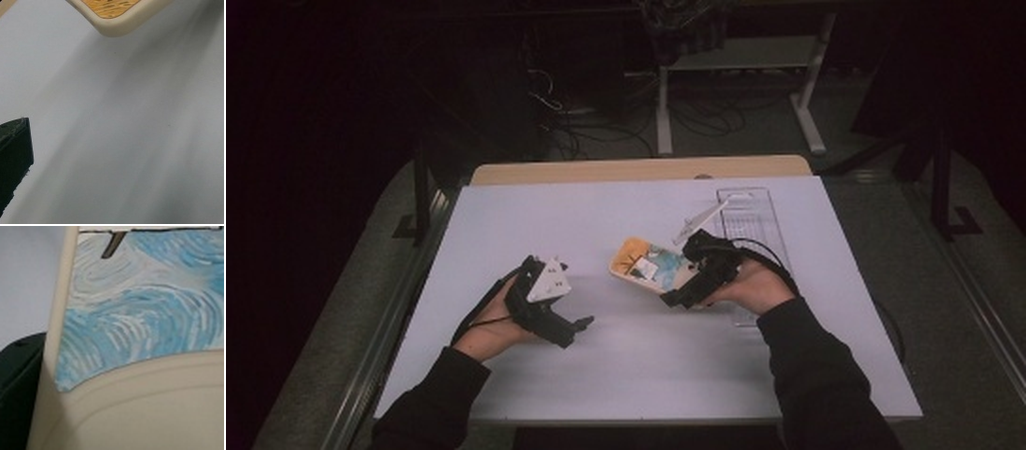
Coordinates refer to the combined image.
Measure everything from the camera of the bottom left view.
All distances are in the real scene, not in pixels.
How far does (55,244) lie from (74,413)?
0.157 metres

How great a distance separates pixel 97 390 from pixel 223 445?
0.080 ft

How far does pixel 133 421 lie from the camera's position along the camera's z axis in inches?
2.63

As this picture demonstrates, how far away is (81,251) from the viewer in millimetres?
81

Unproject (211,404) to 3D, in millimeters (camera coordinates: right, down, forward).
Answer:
(17, 12, 64)

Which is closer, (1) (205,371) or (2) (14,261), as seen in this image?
(1) (205,371)

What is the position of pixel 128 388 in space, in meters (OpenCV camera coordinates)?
(0.003, 0.009, 0.069)

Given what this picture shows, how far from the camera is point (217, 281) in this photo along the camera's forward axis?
70 mm

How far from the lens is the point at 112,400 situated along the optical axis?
6.9 centimetres

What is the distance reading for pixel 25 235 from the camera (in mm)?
219

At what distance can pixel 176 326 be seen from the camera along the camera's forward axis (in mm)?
70

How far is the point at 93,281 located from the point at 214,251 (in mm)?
25

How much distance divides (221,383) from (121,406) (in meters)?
0.018

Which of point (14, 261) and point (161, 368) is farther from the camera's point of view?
point (14, 261)

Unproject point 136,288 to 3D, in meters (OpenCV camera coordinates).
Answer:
(0.005, -0.010, 0.074)

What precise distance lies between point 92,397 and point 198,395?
19 millimetres

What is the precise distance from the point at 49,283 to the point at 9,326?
0.030 metres

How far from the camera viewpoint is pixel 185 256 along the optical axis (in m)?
0.074

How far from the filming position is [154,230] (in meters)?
0.077

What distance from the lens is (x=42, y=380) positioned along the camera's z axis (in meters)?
0.076
